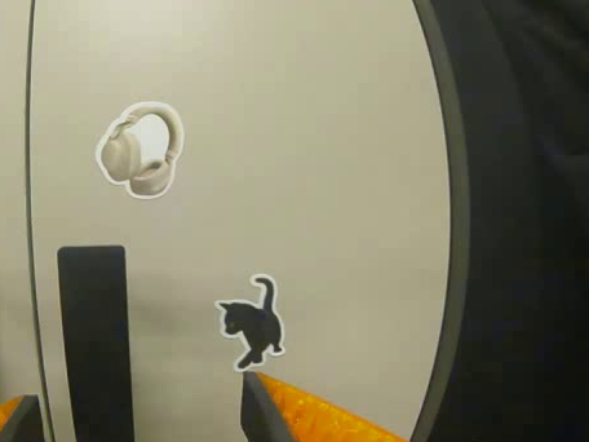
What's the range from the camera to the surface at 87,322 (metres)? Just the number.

0.166

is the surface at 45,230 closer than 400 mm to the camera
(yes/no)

yes

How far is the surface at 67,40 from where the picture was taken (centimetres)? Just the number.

18.9

